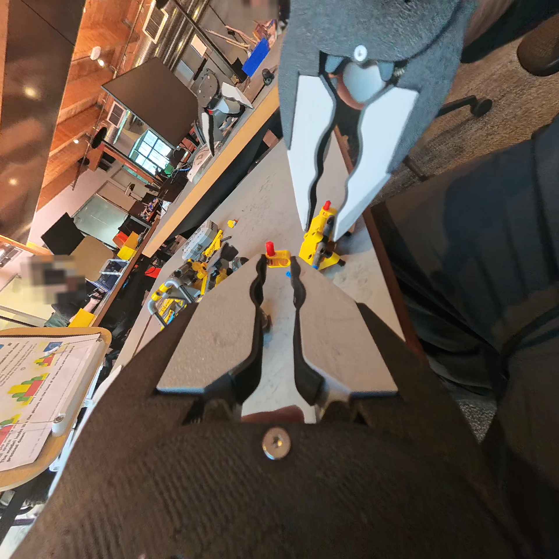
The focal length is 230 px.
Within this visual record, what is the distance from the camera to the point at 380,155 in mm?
144

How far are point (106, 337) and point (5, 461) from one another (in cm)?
26.6

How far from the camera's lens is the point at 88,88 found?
4804 mm

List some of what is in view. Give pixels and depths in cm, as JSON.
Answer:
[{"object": "grey tabletop", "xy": [263, 208], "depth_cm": 40.8}, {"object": "red pin", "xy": [270, 248], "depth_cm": 13.9}]

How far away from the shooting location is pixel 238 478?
1.76 inches

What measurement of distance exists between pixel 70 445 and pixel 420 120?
0.792m

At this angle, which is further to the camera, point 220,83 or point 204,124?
point 204,124

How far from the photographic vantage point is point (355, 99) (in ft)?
0.531

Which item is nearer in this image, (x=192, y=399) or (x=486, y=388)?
(x=192, y=399)

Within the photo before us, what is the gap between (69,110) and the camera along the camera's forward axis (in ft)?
16.210

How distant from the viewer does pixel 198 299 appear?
0.823 feet

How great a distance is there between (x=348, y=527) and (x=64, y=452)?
2.488 ft

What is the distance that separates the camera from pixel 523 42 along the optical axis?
0.204m

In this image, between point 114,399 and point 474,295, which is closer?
point 114,399

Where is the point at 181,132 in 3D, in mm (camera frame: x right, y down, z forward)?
(-484, -727, 1159)

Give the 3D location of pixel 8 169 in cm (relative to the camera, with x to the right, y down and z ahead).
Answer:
(-480.9, -194.8, 416.8)

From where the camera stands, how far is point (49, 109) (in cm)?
343.9

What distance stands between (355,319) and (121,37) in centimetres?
766.2
